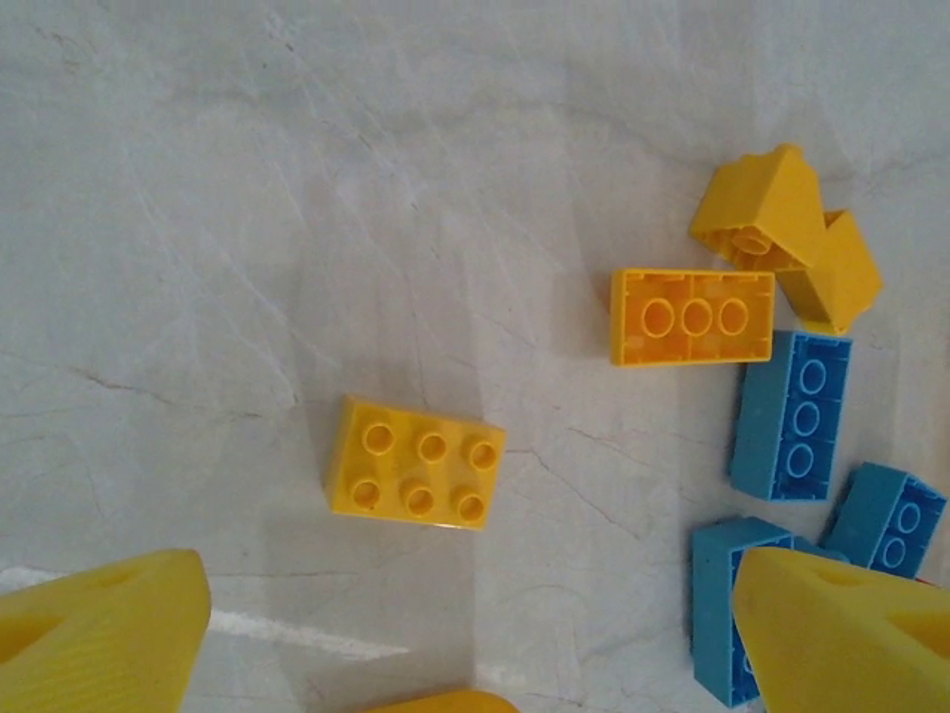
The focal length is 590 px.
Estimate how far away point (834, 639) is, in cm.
6.9
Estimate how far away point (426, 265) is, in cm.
18.5
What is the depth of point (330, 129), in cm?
17.1
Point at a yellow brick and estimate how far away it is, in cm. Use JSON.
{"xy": [410, 467], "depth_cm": 16.9}
